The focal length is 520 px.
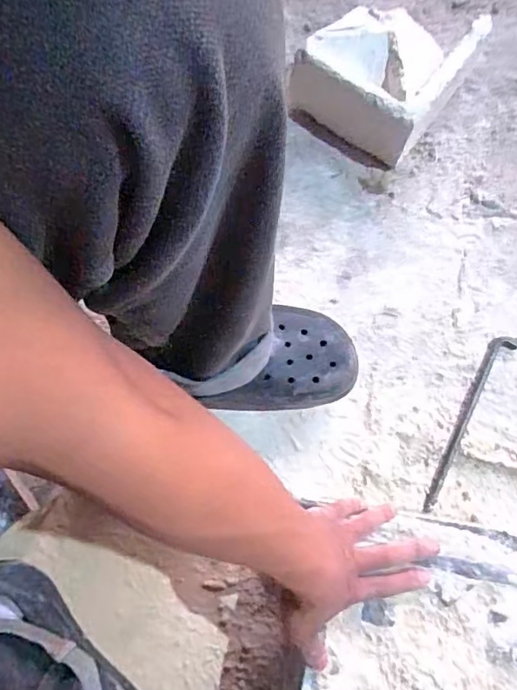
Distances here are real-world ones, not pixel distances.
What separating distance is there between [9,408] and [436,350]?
56.2 cm

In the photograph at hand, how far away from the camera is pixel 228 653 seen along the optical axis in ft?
1.884

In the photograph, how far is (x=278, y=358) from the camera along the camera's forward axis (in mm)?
561

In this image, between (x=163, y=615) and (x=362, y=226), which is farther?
(x=362, y=226)

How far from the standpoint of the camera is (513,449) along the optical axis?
62.3cm

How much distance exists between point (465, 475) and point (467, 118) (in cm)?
49.8

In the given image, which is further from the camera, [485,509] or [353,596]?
[485,509]

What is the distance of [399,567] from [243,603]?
20.4 cm

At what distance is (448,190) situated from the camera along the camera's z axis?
69.6 cm

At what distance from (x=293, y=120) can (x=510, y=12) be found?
403 mm

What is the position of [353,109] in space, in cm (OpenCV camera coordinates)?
(12.1, -30.0, 65.0)

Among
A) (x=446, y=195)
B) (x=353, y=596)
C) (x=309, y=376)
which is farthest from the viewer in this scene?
(x=446, y=195)

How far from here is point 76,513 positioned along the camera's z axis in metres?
0.596

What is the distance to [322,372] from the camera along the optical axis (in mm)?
561

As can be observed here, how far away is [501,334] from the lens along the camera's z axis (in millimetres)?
647

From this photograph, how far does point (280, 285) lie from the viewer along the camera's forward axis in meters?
0.645

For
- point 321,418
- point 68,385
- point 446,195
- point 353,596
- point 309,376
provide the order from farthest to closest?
point 446,195 → point 321,418 → point 309,376 → point 353,596 → point 68,385

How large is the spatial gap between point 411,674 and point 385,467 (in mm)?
213

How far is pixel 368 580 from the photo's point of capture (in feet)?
1.493

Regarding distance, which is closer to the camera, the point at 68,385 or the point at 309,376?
the point at 68,385

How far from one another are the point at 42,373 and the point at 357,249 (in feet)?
1.786

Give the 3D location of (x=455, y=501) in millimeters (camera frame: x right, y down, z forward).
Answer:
(230, 182, 611)

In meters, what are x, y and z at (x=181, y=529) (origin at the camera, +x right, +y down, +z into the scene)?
(-0.033, 0.079, 0.230)
